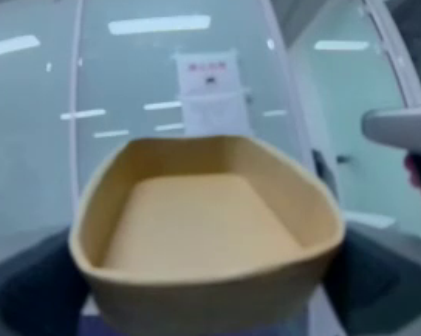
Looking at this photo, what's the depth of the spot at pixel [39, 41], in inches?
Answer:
roughly 37.6 in
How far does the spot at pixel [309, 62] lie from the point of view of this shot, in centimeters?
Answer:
roughly 178.8 cm
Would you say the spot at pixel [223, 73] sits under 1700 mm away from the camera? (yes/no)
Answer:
yes
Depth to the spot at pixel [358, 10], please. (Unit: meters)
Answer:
roughly 1.352 m
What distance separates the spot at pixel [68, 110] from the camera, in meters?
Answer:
roughly 0.965 m
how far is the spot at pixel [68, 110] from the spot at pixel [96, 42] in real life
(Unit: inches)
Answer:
roughly 15.0 in
